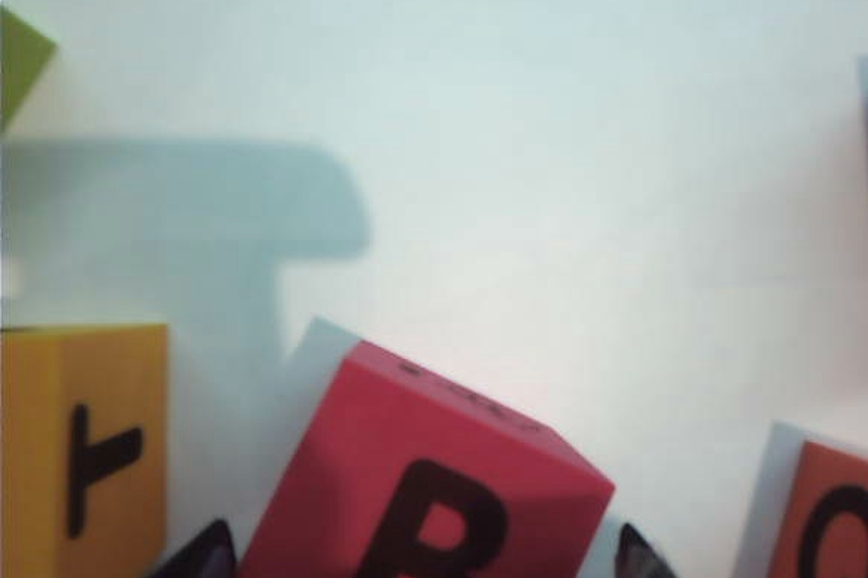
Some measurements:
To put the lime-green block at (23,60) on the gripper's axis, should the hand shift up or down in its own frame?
up
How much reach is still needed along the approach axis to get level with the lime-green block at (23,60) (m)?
0.081 m
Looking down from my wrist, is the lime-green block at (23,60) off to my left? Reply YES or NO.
YES
